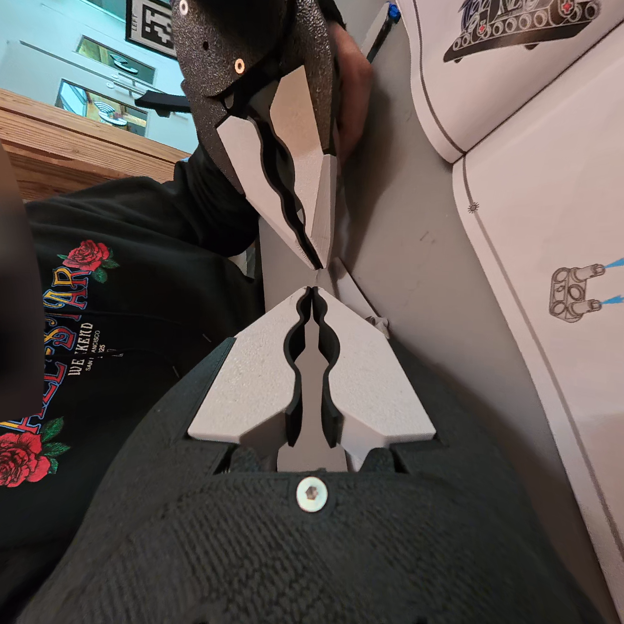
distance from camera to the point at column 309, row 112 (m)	0.134
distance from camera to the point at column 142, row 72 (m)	3.444
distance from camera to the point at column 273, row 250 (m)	0.322
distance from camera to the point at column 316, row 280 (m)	0.228
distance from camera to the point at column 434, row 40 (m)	0.121
